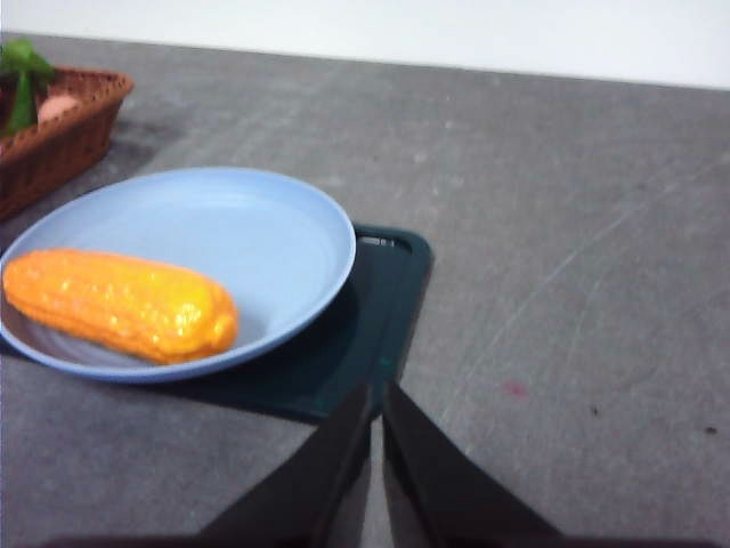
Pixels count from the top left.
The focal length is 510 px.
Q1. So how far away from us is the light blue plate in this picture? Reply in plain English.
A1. Roughly 34.2 centimeters from the viewpoint.

